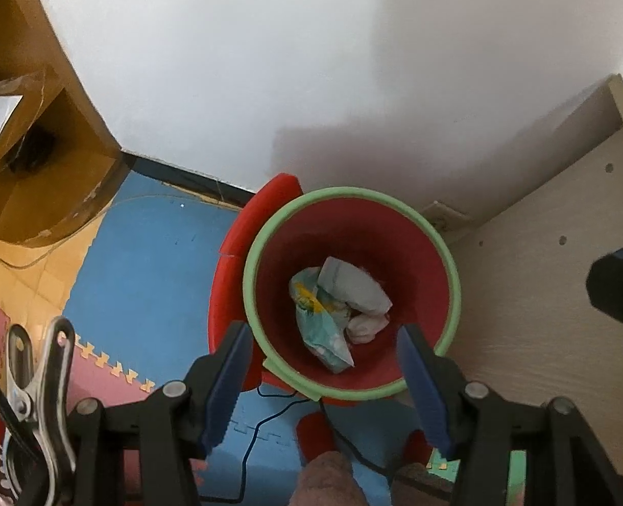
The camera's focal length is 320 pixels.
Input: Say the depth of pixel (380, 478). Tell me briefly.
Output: Estimated at 70.3 cm.
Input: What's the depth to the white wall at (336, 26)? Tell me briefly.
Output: Depth: 27.8 cm.
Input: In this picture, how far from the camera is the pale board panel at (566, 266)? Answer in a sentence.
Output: The pale board panel at (566, 266) sits about 27.0 cm away.
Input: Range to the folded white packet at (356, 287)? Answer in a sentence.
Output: The depth is 50.9 cm.
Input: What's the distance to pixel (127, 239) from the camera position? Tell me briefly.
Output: Close to 79.0 cm.
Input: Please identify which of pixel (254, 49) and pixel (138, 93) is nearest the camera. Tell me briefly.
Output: Pixel (254, 49), it seems.
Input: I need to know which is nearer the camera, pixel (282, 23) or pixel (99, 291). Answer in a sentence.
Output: That would be pixel (282, 23).
